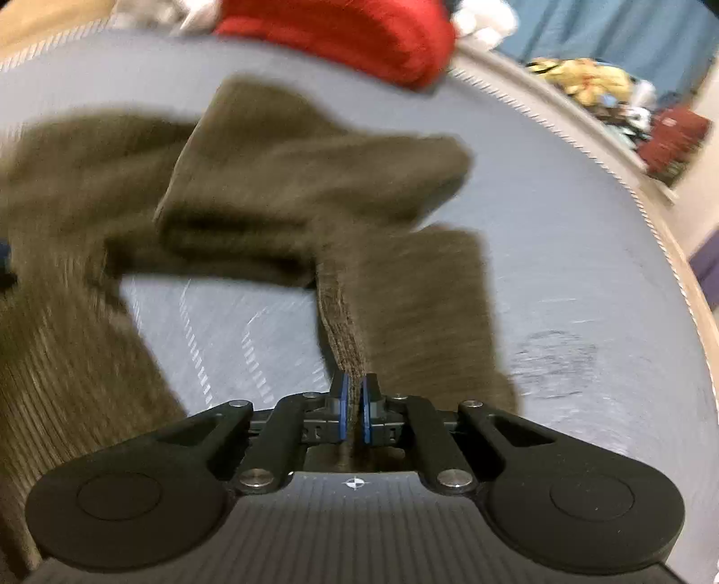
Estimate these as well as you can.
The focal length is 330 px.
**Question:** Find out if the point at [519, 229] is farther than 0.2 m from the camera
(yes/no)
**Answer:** Yes.

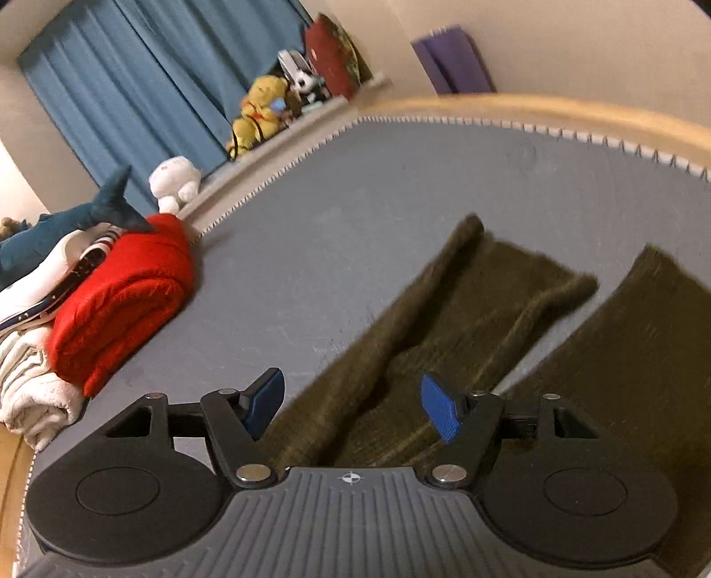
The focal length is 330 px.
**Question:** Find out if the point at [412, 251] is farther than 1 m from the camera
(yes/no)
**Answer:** No.

